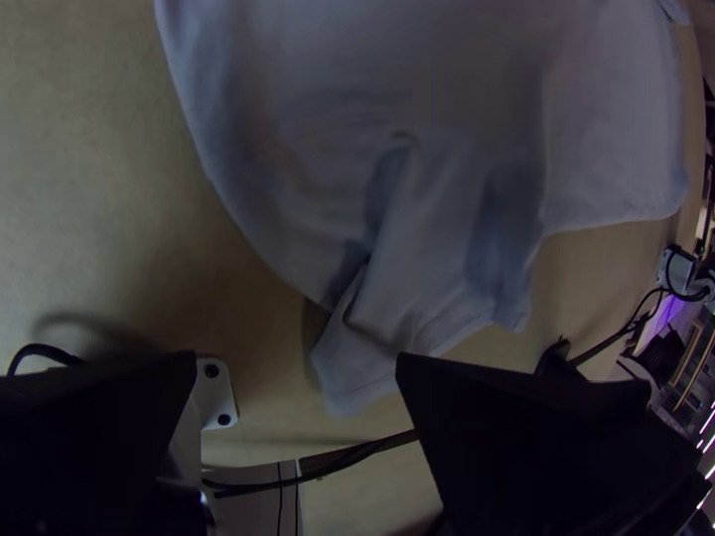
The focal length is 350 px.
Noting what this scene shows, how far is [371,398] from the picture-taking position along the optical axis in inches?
7.89

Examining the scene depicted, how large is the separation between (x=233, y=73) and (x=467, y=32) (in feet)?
0.392

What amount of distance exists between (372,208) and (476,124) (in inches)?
2.88

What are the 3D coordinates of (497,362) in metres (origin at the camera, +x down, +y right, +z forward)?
(0.072, 0.111, 0.246)

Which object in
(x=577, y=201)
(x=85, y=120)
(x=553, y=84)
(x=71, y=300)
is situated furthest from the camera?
(x=577, y=201)

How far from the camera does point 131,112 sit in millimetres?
104

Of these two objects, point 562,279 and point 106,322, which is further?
point 562,279

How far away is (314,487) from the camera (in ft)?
0.770

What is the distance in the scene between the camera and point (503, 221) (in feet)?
0.573

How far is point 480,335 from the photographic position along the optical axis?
224 mm

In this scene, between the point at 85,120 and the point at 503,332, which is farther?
the point at 503,332

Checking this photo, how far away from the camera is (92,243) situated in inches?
4.57

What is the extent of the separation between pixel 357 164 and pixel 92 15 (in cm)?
13.7

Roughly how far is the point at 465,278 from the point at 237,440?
169 millimetres

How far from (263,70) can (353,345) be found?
0.456 feet

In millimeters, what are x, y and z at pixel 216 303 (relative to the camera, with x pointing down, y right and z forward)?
(16, -64, 149)

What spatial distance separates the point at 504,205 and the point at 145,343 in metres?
0.199

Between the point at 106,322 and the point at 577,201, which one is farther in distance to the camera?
the point at 577,201

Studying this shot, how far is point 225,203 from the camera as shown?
13.1 cm

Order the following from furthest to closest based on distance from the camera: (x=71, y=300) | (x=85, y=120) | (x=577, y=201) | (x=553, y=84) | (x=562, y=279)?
(x=562, y=279)
(x=577, y=201)
(x=553, y=84)
(x=71, y=300)
(x=85, y=120)

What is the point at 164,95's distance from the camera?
10.7 cm

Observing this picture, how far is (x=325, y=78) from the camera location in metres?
0.127

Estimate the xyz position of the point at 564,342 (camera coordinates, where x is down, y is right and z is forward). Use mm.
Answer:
(68, 200, 278)
